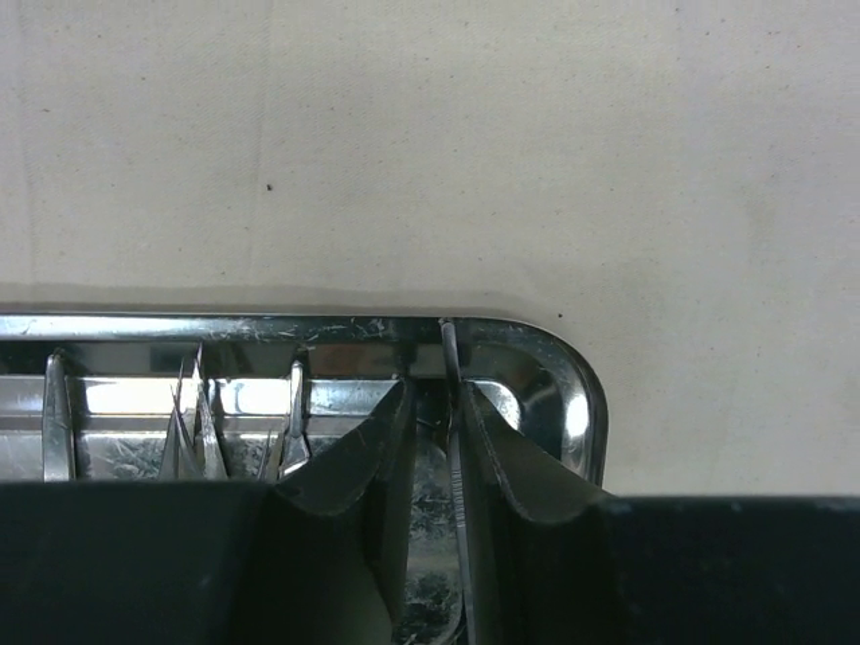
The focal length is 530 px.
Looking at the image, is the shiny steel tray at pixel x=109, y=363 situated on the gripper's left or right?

Looks like left.

